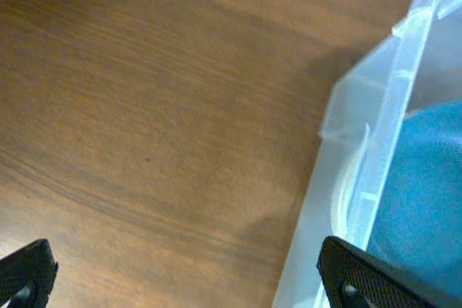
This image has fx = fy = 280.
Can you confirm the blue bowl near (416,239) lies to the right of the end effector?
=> Yes.
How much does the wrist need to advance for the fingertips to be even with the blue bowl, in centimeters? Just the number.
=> 14.0
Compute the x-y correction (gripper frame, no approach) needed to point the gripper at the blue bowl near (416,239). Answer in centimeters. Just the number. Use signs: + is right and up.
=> [22.8, -12.7]
